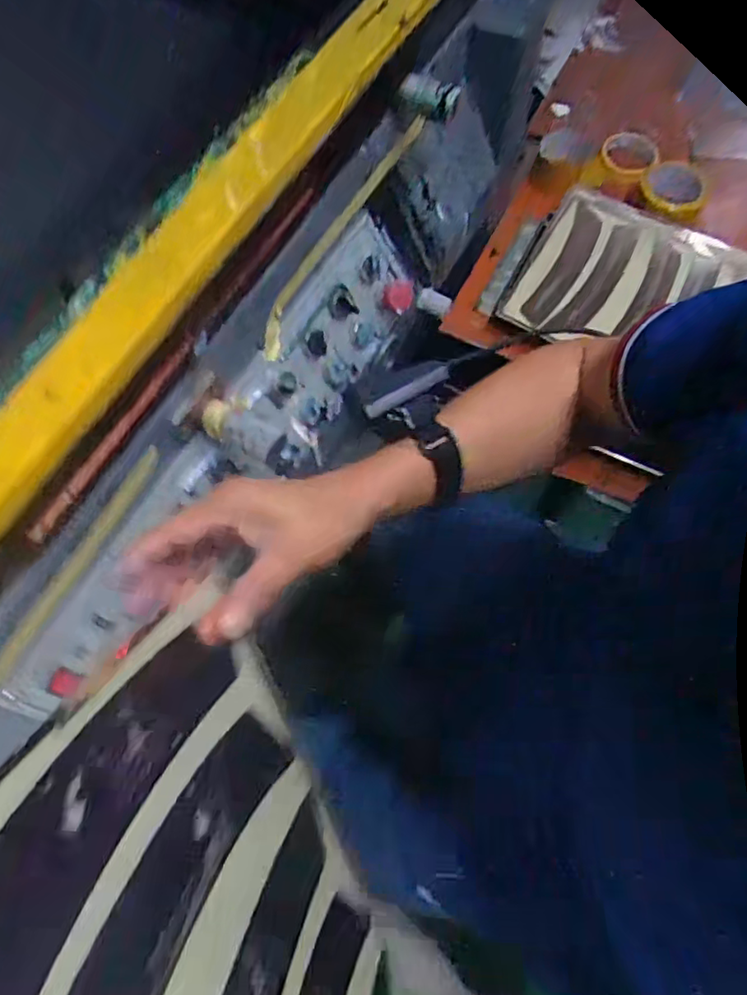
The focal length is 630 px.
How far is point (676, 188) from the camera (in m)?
0.900
